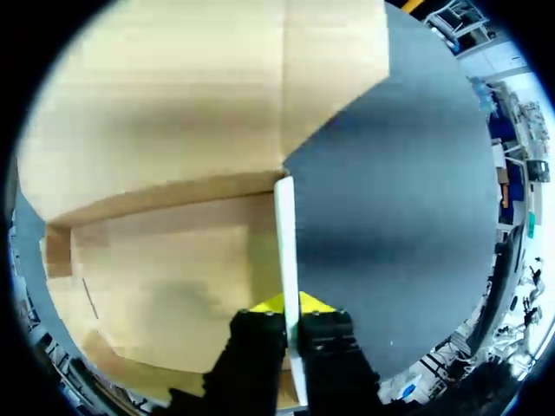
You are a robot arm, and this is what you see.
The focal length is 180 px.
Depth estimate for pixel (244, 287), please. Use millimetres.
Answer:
It's 101 millimetres away.
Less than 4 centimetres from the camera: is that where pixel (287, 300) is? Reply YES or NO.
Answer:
NO
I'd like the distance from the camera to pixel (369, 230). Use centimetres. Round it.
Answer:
The depth is 11 centimetres.
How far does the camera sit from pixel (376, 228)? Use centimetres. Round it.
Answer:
I'd estimate 12 centimetres.
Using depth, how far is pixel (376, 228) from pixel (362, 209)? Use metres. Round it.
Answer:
roughly 0.02 metres
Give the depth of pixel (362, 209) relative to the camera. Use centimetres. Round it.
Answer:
It's 11 centimetres away.
